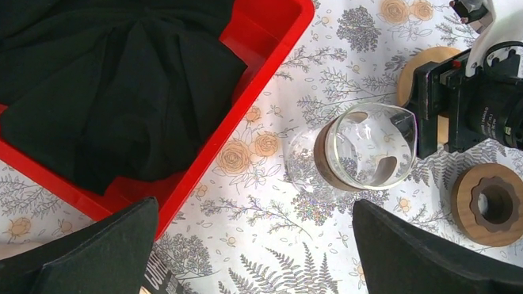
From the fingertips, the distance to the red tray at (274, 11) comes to 29 centimetres.
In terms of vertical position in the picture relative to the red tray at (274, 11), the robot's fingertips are further down.
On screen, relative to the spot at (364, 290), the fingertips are higher.
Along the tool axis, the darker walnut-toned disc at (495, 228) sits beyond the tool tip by 11 centimetres.
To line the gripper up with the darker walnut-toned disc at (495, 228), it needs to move 28 centimetres right.
